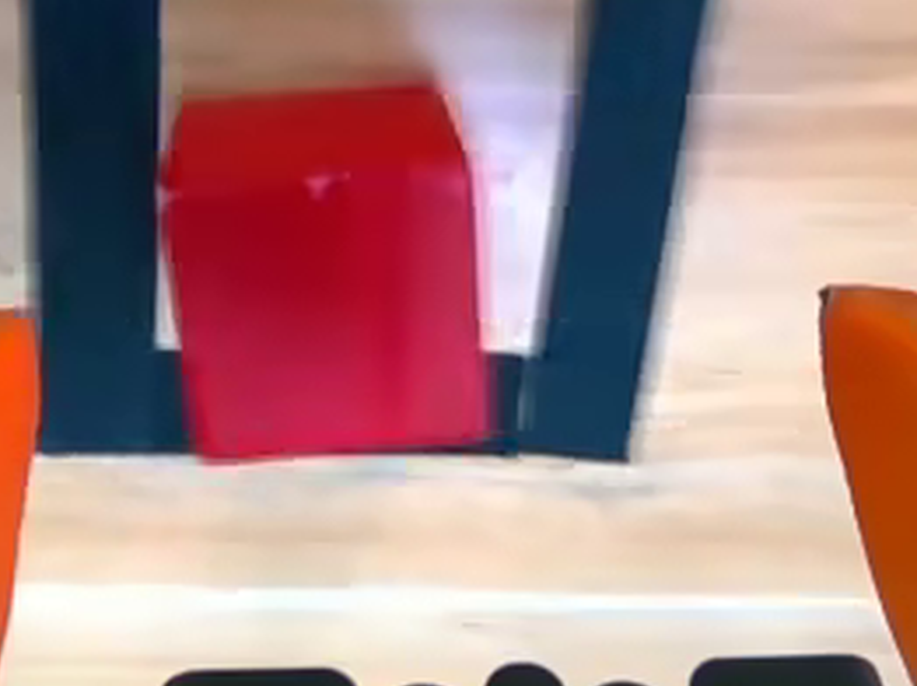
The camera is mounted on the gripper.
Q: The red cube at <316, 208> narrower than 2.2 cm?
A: nope
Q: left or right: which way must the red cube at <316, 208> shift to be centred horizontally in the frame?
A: right
